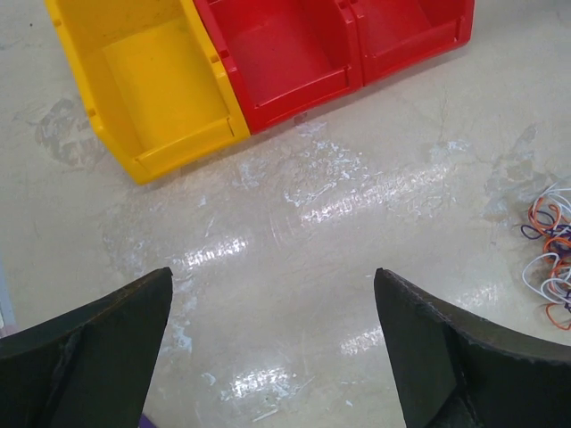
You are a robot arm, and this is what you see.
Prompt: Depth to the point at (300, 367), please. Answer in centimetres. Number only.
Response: 33.9

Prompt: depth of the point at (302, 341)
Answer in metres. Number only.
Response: 0.342

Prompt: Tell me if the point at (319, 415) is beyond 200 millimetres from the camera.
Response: yes

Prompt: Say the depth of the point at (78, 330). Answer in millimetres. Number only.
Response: 81

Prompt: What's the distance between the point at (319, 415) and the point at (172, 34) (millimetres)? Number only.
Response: 426

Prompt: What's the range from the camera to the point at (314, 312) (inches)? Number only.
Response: 13.6

